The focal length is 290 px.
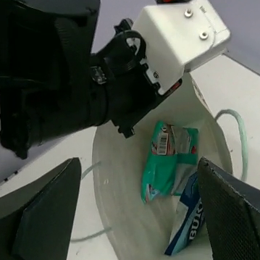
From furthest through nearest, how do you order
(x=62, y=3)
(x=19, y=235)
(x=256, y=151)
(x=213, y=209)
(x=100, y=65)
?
(x=256, y=151), (x=100, y=65), (x=62, y=3), (x=213, y=209), (x=19, y=235)

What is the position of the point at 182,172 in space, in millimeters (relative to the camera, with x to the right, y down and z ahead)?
(88, 72, 481)

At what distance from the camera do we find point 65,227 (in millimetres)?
120

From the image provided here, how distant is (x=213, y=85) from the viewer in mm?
717

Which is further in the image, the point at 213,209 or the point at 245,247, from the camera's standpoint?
the point at 213,209

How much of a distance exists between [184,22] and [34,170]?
24.16 inches

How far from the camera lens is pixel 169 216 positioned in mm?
466

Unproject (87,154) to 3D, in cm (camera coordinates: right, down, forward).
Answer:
(-10.2, 6.0, 70.0)

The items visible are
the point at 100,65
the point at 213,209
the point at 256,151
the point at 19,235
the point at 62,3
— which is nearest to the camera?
the point at 19,235

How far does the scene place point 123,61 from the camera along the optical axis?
9.67 inches

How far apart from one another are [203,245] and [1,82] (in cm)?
33.8

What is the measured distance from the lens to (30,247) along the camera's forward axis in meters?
0.084

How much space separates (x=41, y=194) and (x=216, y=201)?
0.065 meters

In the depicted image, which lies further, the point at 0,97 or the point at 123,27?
the point at 123,27

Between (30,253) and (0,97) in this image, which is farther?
(0,97)

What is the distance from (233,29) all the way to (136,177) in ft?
1.717

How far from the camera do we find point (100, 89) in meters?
0.229

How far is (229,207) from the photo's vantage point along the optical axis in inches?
3.70

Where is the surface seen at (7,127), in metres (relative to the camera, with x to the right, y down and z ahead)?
(-0.089, -0.002, 0.209)

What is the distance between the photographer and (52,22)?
0.487ft

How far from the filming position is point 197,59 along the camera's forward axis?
0.204m

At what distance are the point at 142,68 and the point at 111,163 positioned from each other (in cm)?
18.3

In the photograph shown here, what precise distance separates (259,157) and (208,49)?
45.5cm
